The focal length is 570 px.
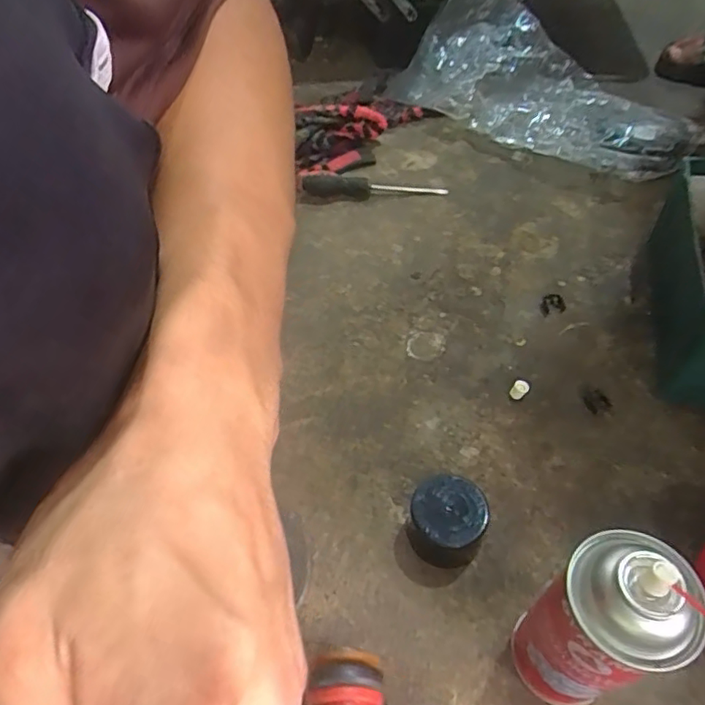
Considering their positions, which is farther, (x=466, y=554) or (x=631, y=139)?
(x=631, y=139)

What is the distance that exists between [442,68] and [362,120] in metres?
0.164

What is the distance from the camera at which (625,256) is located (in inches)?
25.79

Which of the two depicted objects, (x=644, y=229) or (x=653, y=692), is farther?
(x=644, y=229)

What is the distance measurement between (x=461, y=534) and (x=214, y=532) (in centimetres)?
31.2

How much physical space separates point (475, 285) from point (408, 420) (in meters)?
0.189

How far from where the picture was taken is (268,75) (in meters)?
0.265

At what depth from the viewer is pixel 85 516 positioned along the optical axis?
0.471 feet

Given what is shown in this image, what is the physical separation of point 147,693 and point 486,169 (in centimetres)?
75.9

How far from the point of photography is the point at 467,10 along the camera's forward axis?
0.857m

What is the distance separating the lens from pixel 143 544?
0.137m

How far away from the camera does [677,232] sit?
635 millimetres

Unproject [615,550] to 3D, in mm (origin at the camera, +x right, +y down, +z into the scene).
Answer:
(136, 103, 295)

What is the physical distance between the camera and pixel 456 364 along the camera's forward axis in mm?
577

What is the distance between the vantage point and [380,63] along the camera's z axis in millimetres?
967

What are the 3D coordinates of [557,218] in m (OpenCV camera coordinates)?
(0.249, -0.163, 0.707)

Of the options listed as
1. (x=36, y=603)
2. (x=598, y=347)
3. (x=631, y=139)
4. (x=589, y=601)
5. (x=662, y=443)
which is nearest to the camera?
(x=36, y=603)

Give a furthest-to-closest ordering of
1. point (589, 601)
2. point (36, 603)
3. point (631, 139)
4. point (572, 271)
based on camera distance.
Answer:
point (631, 139) → point (572, 271) → point (589, 601) → point (36, 603)

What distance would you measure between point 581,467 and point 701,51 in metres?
0.690

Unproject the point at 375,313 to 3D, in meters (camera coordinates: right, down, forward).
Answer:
(0.025, -0.042, 0.628)

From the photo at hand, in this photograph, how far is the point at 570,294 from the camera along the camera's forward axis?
0.626 m

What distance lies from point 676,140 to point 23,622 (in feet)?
2.779

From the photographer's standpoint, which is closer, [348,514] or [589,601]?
[589,601]
